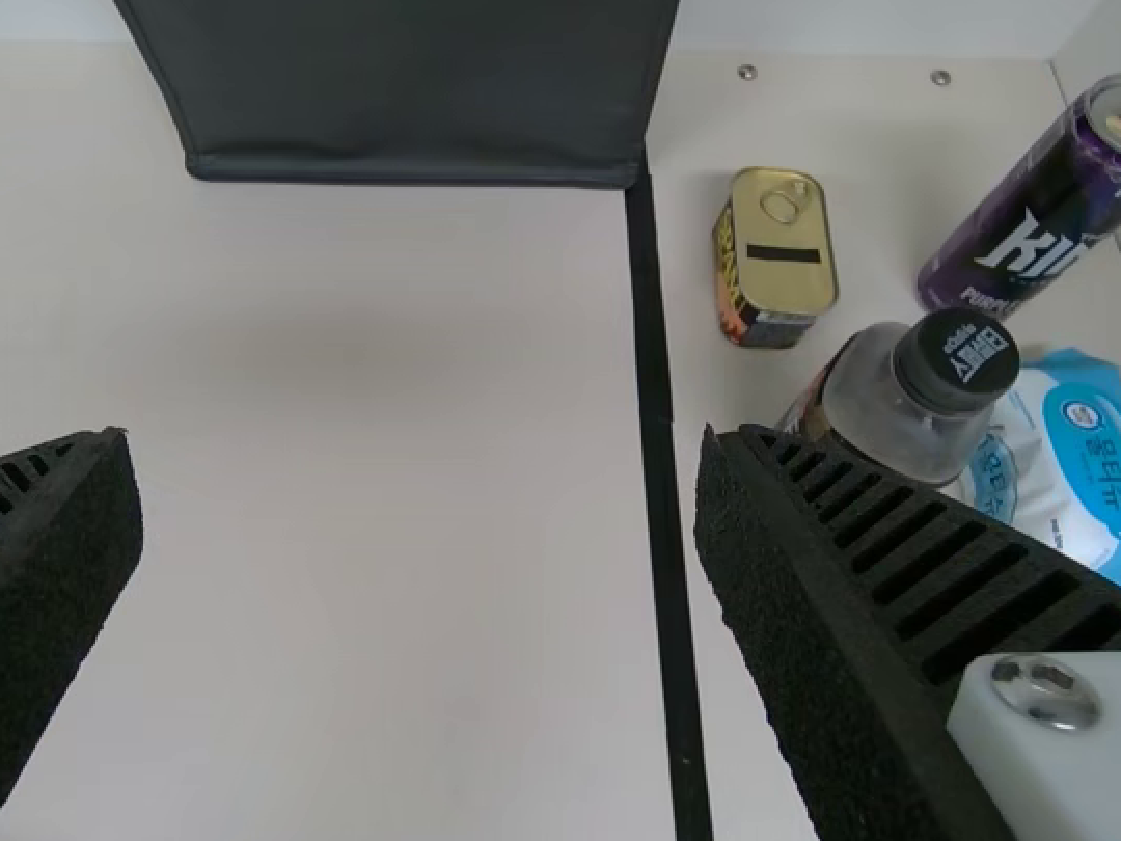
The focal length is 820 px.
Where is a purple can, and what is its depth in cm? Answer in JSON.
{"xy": [1036, 212], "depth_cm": 41.6}
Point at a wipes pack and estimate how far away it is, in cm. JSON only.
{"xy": [1070, 462], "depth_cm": 41.4}
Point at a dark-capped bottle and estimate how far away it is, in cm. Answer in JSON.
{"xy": [912, 401], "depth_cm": 31.8}
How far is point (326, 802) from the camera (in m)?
0.39
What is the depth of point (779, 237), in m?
0.47
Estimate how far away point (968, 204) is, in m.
0.55
